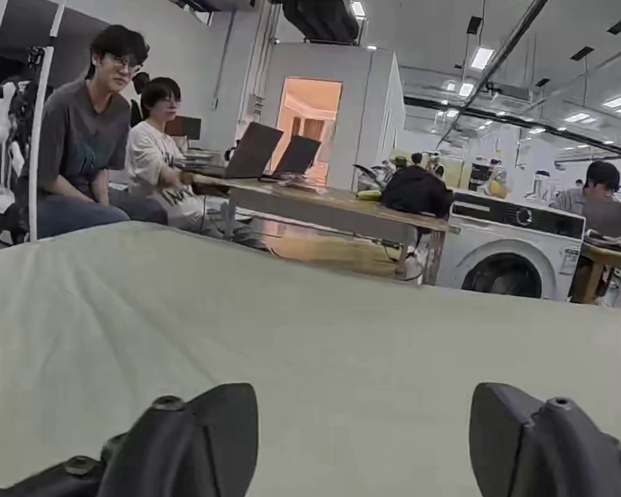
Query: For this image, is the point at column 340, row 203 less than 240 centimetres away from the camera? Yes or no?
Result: yes
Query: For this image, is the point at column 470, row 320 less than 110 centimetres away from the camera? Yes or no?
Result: yes
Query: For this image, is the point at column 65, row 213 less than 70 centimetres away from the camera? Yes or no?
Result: no
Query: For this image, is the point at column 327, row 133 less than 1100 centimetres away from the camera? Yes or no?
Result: yes
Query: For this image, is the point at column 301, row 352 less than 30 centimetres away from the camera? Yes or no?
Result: no
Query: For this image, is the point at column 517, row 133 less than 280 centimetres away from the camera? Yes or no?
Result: no
